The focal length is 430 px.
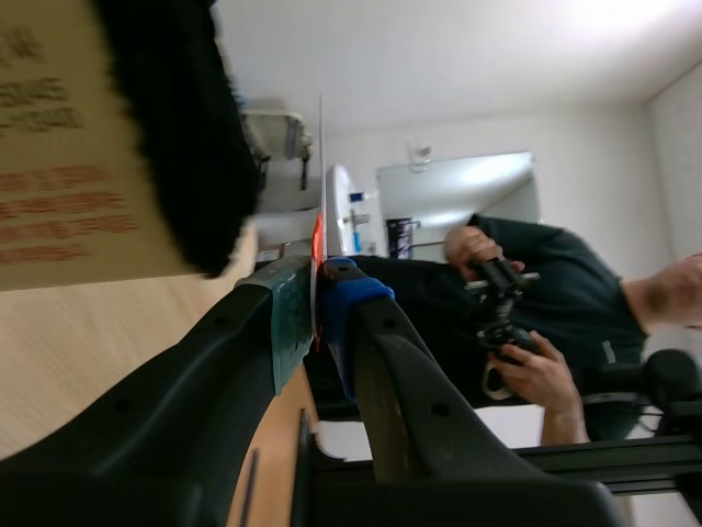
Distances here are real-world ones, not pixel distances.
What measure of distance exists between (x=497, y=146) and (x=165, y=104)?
8.557 ft

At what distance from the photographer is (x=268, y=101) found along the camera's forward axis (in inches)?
82.15

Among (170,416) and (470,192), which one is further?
(470,192)

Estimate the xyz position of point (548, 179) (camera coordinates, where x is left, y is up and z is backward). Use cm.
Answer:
(-110.3, 47.1, -246.5)

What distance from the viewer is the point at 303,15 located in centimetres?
148.0

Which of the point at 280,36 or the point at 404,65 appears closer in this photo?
the point at 280,36

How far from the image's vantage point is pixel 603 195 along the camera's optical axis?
2.421 m

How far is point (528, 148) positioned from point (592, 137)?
1.177ft

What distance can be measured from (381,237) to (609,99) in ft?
4.757

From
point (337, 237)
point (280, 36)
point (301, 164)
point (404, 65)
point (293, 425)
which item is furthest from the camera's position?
point (301, 164)

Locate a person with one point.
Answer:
(527, 318)

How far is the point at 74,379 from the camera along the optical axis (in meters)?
0.220

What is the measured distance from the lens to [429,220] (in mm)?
3095

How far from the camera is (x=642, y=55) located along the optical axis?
1839 millimetres

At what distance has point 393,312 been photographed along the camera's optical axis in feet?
0.318

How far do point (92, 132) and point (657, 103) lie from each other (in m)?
2.850

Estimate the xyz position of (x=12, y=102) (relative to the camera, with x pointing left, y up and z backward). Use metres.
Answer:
(0.095, 0.043, -0.116)

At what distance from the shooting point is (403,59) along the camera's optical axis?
1798mm
